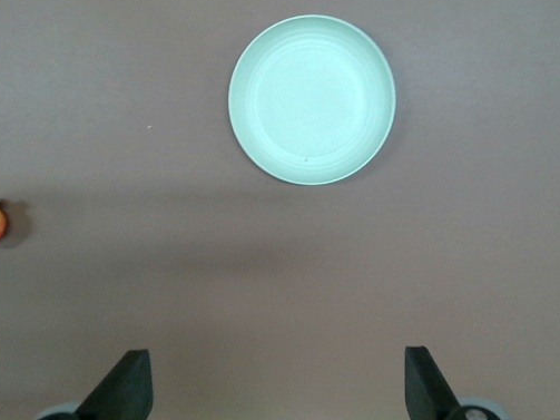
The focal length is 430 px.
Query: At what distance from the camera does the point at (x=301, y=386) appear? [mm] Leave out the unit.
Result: 689
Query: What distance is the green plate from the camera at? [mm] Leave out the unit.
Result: 595
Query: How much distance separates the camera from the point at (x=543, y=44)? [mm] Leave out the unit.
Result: 547
